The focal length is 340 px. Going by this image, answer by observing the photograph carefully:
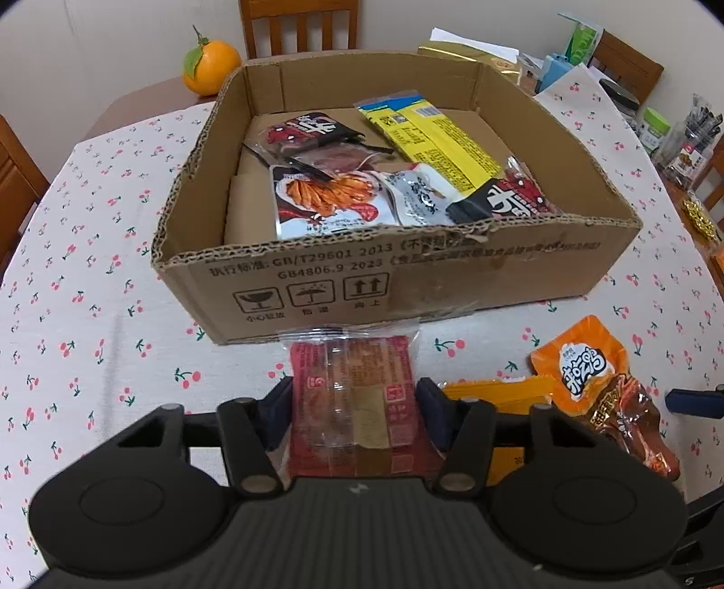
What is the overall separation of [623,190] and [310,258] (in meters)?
0.38

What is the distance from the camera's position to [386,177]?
0.668 ft

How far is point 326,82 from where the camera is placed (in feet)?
0.91

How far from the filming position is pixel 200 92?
345 mm

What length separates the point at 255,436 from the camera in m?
0.08

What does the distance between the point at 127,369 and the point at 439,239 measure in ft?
0.63

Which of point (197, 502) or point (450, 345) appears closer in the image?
point (197, 502)

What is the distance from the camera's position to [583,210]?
19.1cm

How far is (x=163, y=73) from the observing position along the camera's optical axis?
0.86 m

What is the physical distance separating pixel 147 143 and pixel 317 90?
0.21 metres

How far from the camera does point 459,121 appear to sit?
0.30 metres

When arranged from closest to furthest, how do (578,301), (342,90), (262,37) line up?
(578,301), (342,90), (262,37)

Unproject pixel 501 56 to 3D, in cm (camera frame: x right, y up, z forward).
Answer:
(18.9, 32.7, 32.7)

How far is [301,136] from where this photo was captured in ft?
0.78

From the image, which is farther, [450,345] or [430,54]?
[430,54]

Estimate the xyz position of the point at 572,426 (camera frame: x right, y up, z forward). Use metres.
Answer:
(0.060, -0.034, 0.077)

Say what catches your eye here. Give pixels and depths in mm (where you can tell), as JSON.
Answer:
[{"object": "cardboard box", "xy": [407, 277], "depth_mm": 149}, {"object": "yellow packet", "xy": [498, 393]}, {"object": "red snack pack", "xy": [358, 390], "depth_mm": 139}, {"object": "worktop", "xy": [91, 326], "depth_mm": 185}]

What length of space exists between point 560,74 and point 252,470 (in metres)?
0.56
